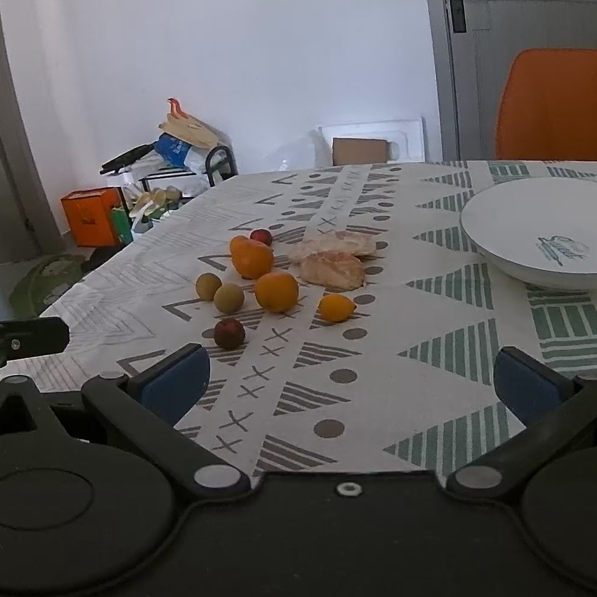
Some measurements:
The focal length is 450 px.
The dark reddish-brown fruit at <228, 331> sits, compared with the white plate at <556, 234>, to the left in the photo.
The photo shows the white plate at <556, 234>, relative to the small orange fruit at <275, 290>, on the right.
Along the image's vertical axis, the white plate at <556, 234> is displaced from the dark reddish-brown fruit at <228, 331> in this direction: up.
